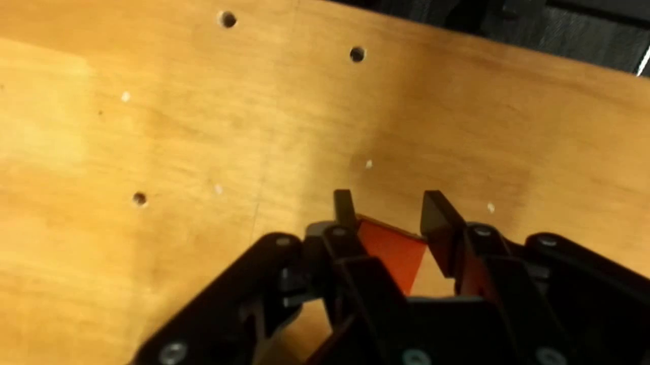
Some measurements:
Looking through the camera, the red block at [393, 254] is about 15.6 centimeters away.
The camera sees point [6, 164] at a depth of 25.4 centimeters.
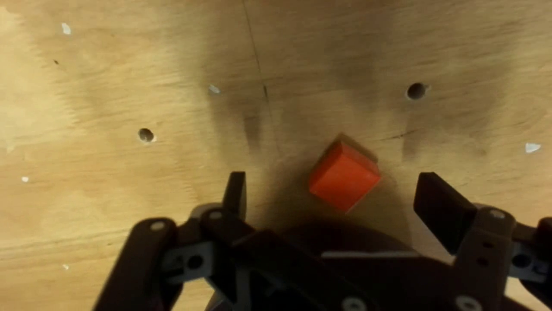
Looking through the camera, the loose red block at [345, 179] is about 18.1 centimeters away.
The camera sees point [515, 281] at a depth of 23.2 centimeters.
